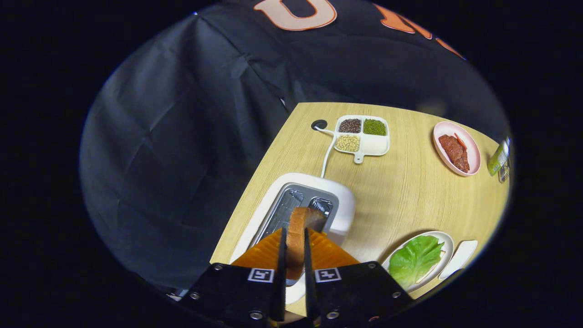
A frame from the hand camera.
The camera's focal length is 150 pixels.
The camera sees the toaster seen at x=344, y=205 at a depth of 6.3 in.
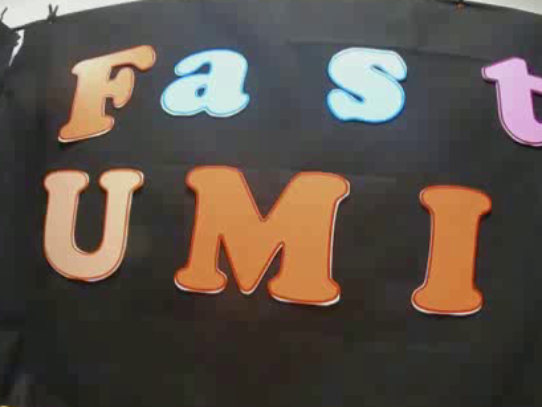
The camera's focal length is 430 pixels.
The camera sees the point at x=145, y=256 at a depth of 38.4 in.
